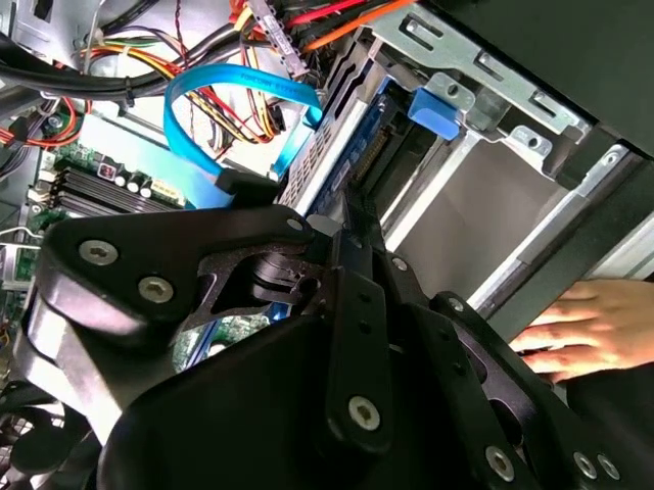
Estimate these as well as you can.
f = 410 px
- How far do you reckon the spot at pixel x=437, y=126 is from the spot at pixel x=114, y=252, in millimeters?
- ~103 millimeters
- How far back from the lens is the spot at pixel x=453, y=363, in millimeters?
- About 86 millimeters from the camera.
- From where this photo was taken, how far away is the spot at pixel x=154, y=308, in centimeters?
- The spot at pixel x=154, y=308 sits about 6.7 centimeters away.
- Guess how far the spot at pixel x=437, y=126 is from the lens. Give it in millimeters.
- That's 131 millimeters.
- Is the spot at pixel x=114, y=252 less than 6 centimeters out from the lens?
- No
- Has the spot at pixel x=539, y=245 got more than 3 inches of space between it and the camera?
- Yes
